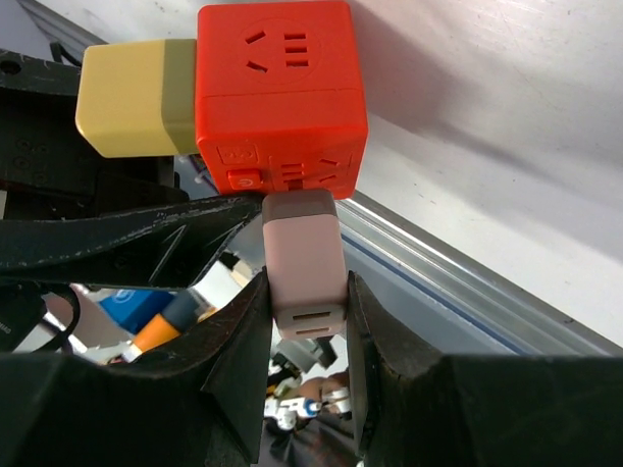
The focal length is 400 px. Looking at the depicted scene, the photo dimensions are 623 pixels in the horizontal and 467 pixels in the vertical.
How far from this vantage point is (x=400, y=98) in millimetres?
175

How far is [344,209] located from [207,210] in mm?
153

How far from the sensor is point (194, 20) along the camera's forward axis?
25.3 centimetres

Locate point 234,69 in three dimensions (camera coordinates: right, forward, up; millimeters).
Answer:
(-27, 138, 57)

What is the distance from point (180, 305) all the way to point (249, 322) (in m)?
2.752

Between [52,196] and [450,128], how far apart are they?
19.3 centimetres

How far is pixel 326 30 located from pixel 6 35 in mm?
609

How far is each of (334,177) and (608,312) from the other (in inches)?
5.76

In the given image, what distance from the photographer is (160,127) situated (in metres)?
0.147

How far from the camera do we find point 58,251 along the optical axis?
6.58 inches

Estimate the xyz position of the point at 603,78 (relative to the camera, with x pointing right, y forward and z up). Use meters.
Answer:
(0.083, 0.110, 0.044)

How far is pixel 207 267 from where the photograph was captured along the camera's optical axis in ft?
0.691

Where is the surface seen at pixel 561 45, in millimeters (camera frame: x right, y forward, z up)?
(72, 111, 54)

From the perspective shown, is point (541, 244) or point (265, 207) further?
point (541, 244)

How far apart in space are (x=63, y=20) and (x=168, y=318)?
2.400 metres

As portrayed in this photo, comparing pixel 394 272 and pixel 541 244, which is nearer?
pixel 541 244

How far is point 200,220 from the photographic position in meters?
0.177

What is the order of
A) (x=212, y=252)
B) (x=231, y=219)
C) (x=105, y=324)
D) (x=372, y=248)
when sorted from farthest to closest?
(x=105, y=324) → (x=372, y=248) → (x=212, y=252) → (x=231, y=219)

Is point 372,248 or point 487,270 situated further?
point 372,248

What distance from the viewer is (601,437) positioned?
0.029 meters

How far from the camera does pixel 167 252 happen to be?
19.4cm

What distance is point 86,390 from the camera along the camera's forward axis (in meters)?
0.035

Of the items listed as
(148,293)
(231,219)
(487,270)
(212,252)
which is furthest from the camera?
(148,293)
